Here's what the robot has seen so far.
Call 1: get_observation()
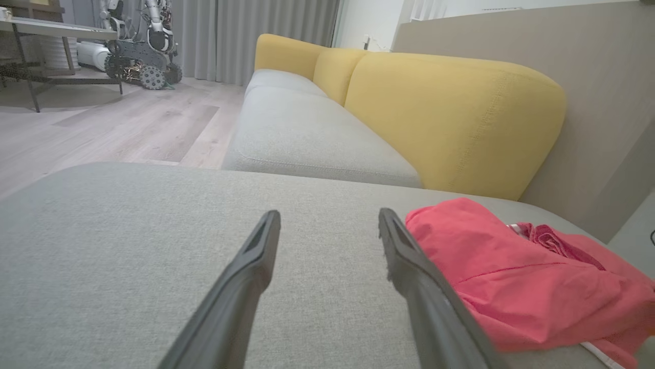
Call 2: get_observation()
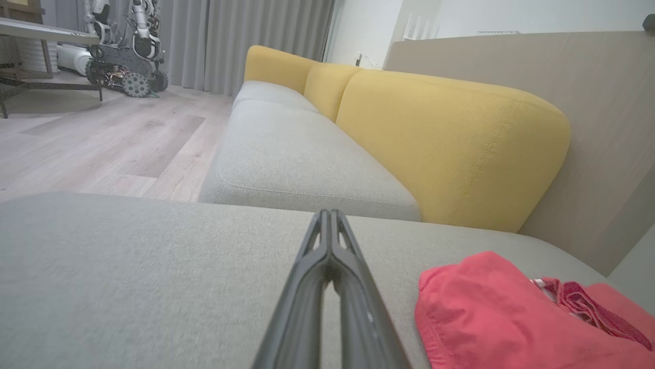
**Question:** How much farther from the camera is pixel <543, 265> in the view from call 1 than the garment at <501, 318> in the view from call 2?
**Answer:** 4cm

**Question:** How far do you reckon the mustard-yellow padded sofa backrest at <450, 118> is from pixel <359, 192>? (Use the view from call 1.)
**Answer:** 46cm

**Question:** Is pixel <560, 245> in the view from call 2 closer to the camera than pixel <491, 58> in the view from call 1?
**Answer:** yes

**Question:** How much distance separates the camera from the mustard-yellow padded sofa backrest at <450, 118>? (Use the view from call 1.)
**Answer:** 72cm

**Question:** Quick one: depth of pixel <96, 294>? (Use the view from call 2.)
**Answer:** 20cm

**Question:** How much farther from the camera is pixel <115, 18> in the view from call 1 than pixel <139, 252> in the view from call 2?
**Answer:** 217cm

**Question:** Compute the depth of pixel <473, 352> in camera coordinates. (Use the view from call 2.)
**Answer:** 20cm

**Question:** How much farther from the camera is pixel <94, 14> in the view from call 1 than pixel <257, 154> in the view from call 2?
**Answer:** 188cm

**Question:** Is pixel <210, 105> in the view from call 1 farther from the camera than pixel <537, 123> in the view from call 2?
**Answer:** yes

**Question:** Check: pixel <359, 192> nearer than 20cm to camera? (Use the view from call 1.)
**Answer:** no

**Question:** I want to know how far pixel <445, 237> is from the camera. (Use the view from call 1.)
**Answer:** 26cm

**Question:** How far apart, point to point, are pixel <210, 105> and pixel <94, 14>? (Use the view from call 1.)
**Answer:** 193cm

